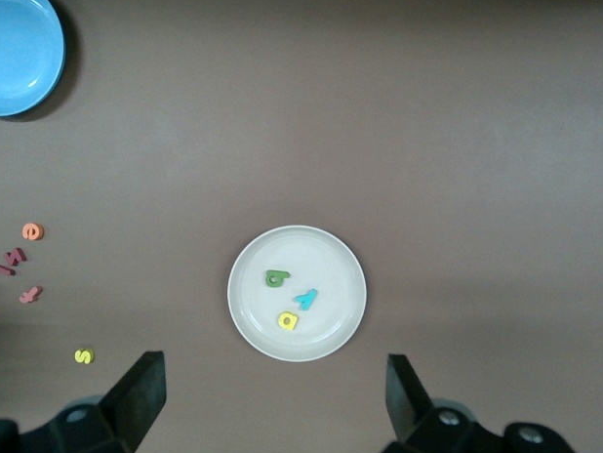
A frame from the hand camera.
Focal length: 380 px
The distance between the camera and the beige plate near (331, 273) comes out to 0.554 meters.
The distance between the camera and the point at (429, 434) comes out to 0.098 meters.
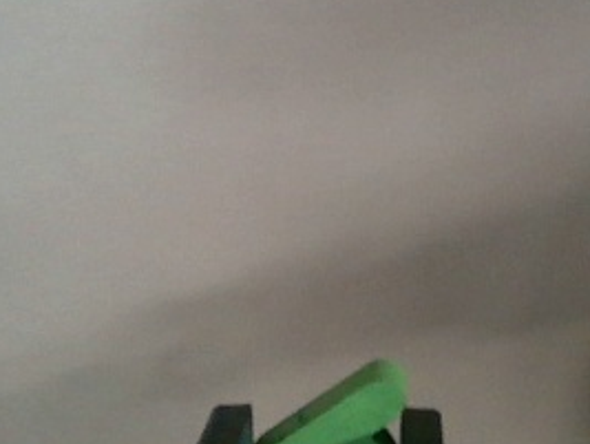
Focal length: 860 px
The distance between the camera and the point at (330, 226) comes out to 0.230 meters.
The distance between the camera and the point at (140, 363) comes out to 0.241 meters.
